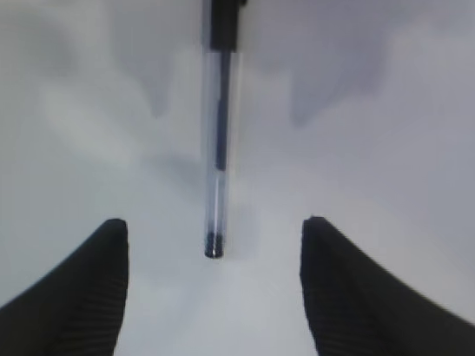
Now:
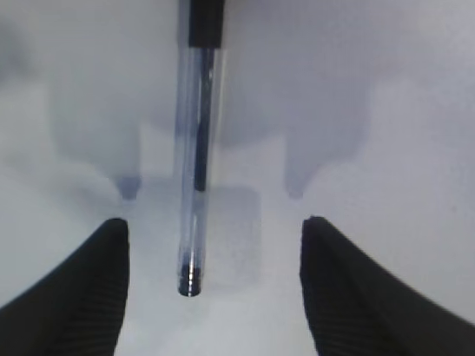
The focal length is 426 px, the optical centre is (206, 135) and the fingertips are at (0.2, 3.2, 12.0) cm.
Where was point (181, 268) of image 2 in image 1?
[206, 235]
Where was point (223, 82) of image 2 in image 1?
[240, 81]
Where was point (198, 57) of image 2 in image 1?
[217, 59]
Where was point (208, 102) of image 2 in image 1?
[226, 94]
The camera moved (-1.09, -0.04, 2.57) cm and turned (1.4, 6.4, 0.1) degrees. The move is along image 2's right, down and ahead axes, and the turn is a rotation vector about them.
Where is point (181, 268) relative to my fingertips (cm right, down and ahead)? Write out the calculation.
In image 1: (206, 235)
Lens distortion: small
Corrected for the turn = (206, 235) rotated by (-1.4, -6.4, -0.1) degrees = (158, 247)
Parallax in x = 158 - 181 = -23 px
Pixels from centre = 158 - 206 = -48 px
Depth = (focal length * move right - pixels from centre * move ahead) / parallax = (426 * (-1.09) - (-48) * 2.57) / (-23) = (-464.34 - (-123.36)) / (-23) = -340.98 / (-23) = 14.8 cm
Right of the camera = (x - centre x) * depth / focal length = (181 - 206) * 14.8 / 426 = -0.9 cm
Down from the camera = (y - centre y) * depth / focal length = (268 - 135) * 14.8 / 426 = 4.6 cm
Offset = (right, down, depth) - fingertips = (-0.9, 4.6, 14.8) - (0.2, 3.2, 12.0) = (-1.1, 1.4, 2.8) cm
If I closed now, would that point be between the fingertips? no
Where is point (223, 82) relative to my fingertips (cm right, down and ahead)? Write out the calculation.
In image 1: (240, 81)
Lens distortion: small
Corrected for the turn = (240, 81) rotated by (-1.4, -6.4, -0.1) degrees = (192, 92)
Parallax in x = 192 - 223 = -31 px
Pixels from centre = 192 - 206 = -14 px
Depth = (focal length * move right - pixels from centre * move ahead) / parallax = (426 * (-1.09) - (-14) * 2.57) / (-31) = (-464.34 - (-35.98)) / (-31) = -428.36 / (-31) = 13.8 cm
Right of the camera = (x - centre x) * depth / focal length = (223 - 206) * 13.8 / 426 = 0.6 cm
Down from the camera = (y - centre y) * depth / focal length = (82 - 135) * 13.8 / 426 = -1.7 cm
Offset = (right, down, depth) - fingertips = (0.6, -1.7, 13.8) - (0.2, 3.2, 12.0) = (0.4, -4.9, 1.8) cm
If I closed now, would that point be between the fingertips? no
